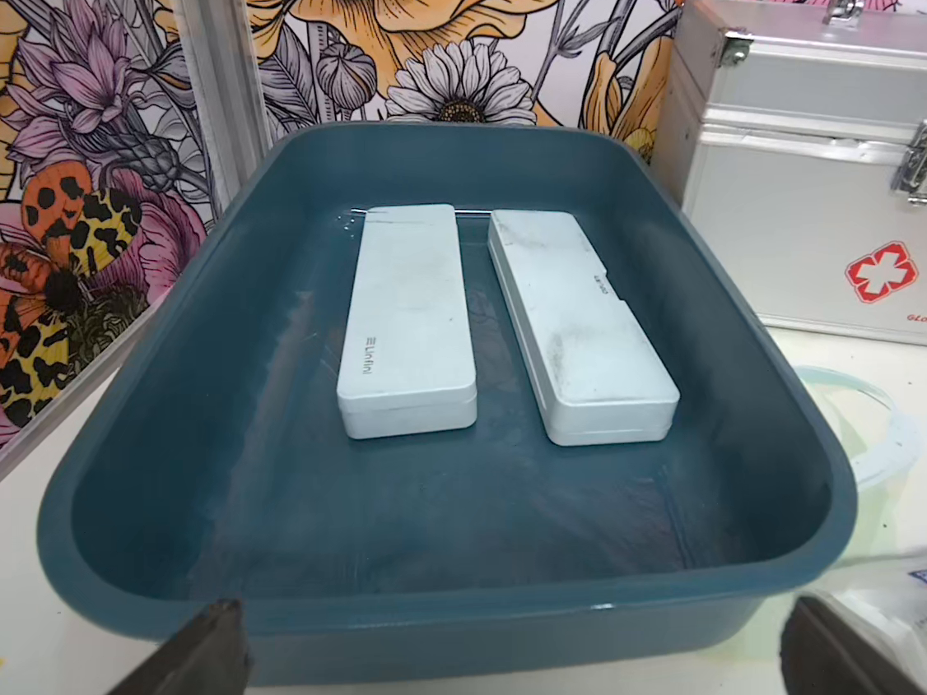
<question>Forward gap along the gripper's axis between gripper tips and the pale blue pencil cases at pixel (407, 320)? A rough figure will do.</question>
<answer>20 centimeters in the pointing direction.</answer>
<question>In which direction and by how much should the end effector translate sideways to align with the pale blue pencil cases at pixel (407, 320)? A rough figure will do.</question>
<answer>6 centimeters left, roughly.</answer>
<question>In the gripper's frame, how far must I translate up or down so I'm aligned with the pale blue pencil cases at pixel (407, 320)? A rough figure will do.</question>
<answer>The gripper should go 4 centimeters down.</answer>
